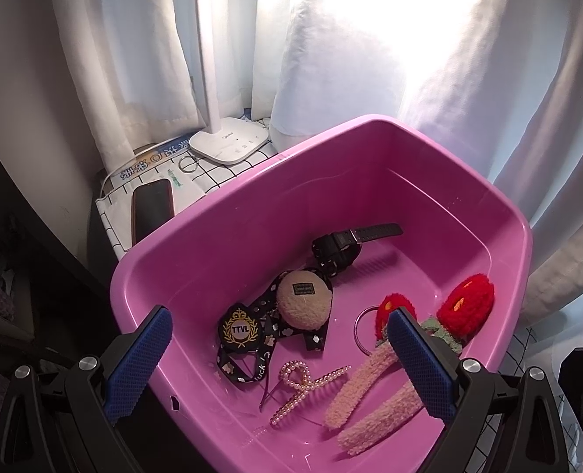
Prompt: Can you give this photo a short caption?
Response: A pink tub holds a few fuzzy and beaded accessories beside a curtain.

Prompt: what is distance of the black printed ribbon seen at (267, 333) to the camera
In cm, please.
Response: 31.5 cm.

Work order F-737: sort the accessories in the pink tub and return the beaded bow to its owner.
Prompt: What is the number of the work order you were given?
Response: The work order number is F-737.

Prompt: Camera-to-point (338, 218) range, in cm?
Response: 37.4 cm.

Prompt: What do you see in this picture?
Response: I see my gripper's two fingers over a pink tub containing a black strap, a printed ribbon with a round badge, a beaded bow and some fuzzy pink and red items, with a phone and pale curtains behind it.

